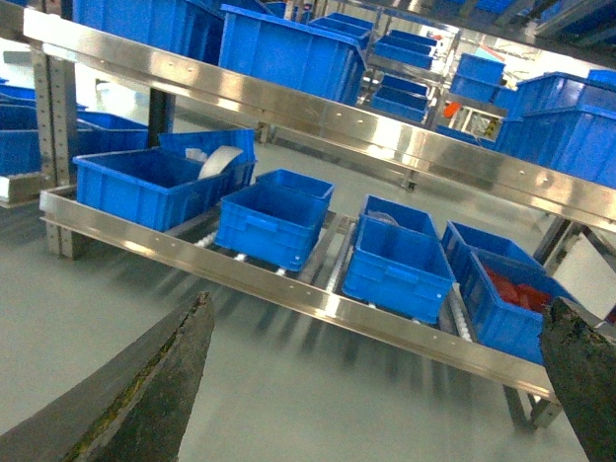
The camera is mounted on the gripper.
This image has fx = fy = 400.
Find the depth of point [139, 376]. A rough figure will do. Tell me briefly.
It's roughly 7 centimetres from the lens.
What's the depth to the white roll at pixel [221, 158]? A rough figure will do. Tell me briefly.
169 centimetres from the camera.
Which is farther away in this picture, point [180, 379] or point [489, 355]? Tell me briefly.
Point [489, 355] is farther.
